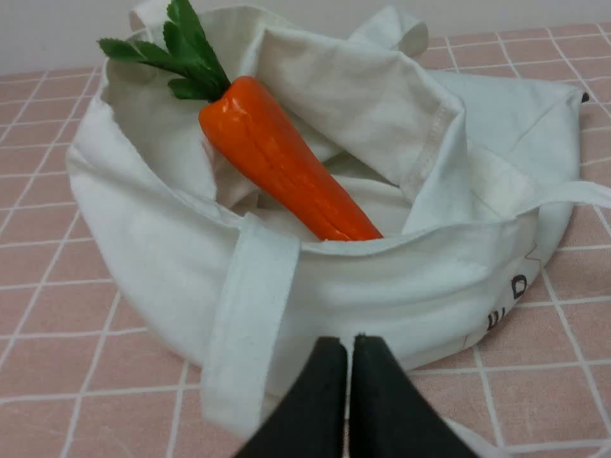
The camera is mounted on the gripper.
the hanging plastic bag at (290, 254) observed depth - no hanging plastic bag in this image
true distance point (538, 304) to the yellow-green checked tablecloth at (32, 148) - yellow-green checked tablecloth not found
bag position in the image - (372, 292)
